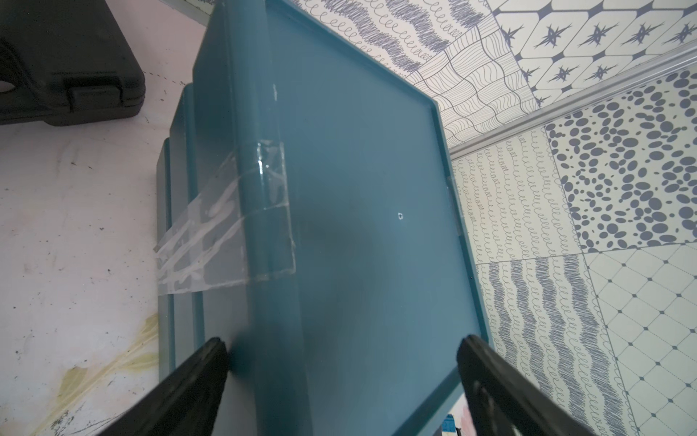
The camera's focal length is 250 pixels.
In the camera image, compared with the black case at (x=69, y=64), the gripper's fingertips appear lower.
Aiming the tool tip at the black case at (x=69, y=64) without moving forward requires 20.5 cm left and 9.8 cm up.
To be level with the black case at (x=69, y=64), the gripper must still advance 14.7 cm.
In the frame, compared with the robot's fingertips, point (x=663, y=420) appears lower.
